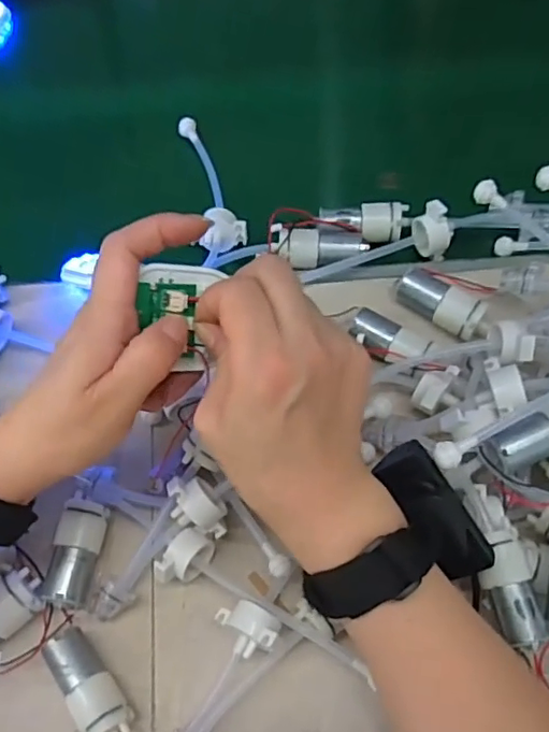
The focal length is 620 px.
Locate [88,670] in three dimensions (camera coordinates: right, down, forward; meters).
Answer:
(-0.099, 0.161, 0.303)

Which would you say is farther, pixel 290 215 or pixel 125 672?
pixel 290 215

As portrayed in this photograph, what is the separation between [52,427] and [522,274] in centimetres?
30.1

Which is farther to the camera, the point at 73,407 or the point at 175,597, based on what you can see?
the point at 175,597

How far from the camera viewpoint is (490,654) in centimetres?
25.8

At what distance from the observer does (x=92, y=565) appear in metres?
0.34

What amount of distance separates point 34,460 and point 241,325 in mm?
112

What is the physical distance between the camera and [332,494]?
259 mm

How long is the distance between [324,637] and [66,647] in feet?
0.45

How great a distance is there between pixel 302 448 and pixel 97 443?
9.3cm

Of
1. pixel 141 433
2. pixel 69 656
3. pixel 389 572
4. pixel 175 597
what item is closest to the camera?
pixel 389 572

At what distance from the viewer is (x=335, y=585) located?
253 millimetres

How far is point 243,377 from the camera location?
23.9 centimetres

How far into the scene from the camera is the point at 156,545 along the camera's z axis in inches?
13.34

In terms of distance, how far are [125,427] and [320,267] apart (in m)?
0.23

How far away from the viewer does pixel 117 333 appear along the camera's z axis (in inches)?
10.63

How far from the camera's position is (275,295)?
0.26 metres

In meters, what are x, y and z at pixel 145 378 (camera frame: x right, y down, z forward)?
(-0.056, 0.006, 0.269)

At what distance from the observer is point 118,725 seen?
285 millimetres

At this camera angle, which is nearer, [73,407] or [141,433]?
[73,407]

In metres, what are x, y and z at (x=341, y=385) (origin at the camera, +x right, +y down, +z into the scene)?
(0.027, 0.009, 0.257)

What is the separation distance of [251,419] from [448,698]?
0.500ft

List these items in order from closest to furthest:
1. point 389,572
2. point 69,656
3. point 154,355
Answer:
point 389,572, point 154,355, point 69,656
